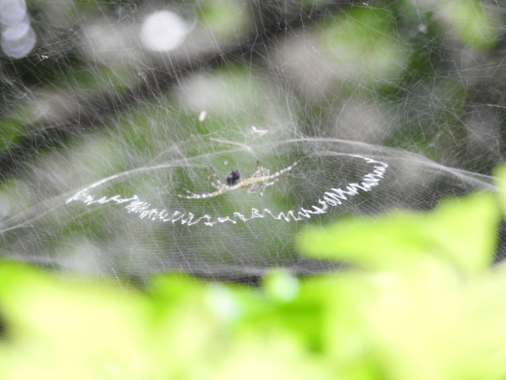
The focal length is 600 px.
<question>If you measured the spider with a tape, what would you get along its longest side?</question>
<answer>3.7 cm.</answer>
